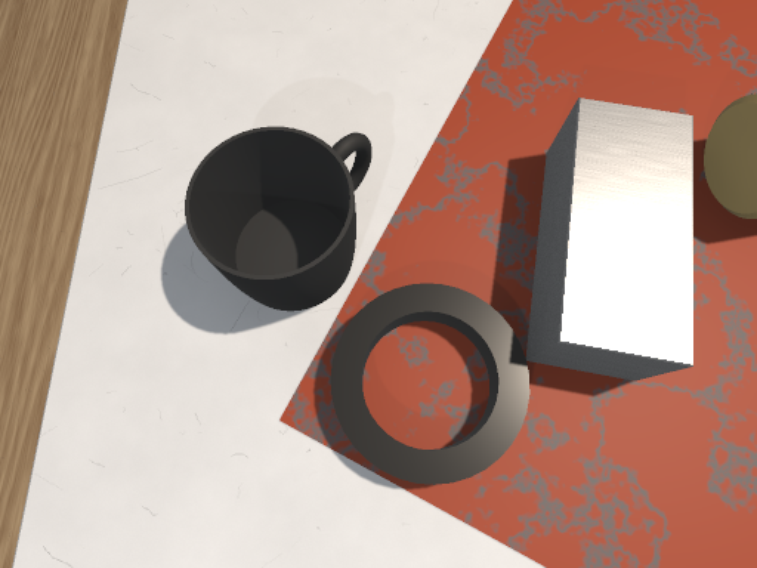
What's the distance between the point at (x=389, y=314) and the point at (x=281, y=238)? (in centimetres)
9 cm
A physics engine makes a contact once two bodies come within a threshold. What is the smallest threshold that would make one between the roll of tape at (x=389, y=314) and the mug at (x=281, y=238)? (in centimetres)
2 cm
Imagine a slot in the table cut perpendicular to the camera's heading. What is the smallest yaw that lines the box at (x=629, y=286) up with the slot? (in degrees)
79°
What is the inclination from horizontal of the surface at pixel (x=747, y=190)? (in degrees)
90°
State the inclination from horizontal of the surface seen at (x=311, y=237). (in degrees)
0°
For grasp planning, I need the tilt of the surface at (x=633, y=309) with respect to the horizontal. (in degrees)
0°
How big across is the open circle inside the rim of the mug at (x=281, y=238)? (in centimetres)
8 cm
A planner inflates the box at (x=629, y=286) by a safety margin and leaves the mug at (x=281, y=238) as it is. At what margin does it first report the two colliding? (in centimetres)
11 cm
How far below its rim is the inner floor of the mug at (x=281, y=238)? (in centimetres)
7 cm
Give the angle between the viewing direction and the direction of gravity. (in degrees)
18°
